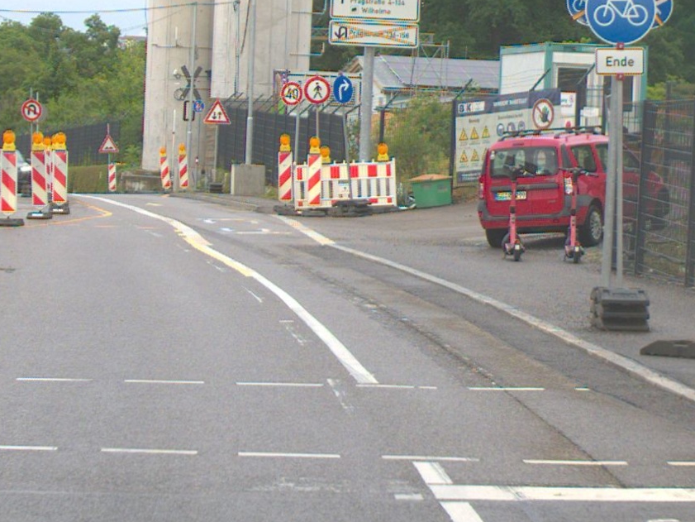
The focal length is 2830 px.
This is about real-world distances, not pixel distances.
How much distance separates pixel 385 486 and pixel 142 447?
1.78 meters

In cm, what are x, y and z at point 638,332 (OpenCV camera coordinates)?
(239, 58, 2339)

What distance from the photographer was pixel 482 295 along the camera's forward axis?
28419 millimetres

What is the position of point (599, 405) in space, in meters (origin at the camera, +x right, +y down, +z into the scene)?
(1.53, 0.87, 17.28)

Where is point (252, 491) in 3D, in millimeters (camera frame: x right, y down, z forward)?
(-423, 1018, 12612)

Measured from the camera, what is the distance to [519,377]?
1916 cm

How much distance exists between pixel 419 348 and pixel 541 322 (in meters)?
3.49

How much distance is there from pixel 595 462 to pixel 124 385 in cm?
425

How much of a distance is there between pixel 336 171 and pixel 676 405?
1644 inches

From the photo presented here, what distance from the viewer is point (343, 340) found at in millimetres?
22131

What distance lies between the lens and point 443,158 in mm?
66805

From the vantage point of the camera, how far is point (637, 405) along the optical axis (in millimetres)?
17253

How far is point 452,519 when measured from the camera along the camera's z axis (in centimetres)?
1170

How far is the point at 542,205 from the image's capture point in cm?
3818

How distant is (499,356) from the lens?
68.4 ft

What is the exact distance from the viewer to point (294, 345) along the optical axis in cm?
2148
